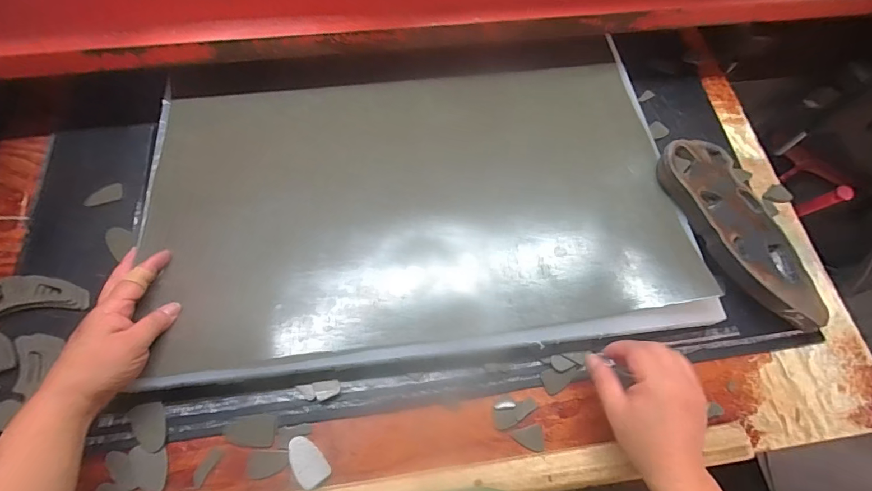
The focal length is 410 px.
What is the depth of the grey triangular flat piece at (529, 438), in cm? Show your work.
Endpoints: (509, 434), (543, 434)
Actual span: about 3.3 cm
Span in the image = 543 - 509 = 34 px
Depth = focal length * actual span / span in the image = 410 * 3.3 / 34 = 39.8 cm
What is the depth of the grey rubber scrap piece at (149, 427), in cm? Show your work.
Endpoints: (151, 402), (151, 453)
Actual span: about 4.7 cm
Span in the image = 453 - 402 = 51 px
Depth = focal length * actual span / span in the image = 410 * 4.7 / 51 = 37.8 cm
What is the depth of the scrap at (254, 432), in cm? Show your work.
Endpoints: (224, 430), (276, 430)
Actual span: about 4.9 cm
Span in the image = 276 - 224 = 52 px
Depth = focal length * actual span / span in the image = 410 * 4.9 / 52 = 38.6 cm
